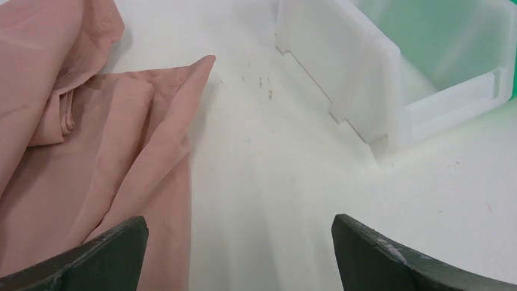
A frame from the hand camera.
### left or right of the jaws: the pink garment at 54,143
left

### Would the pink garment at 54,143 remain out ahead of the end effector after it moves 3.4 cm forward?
yes

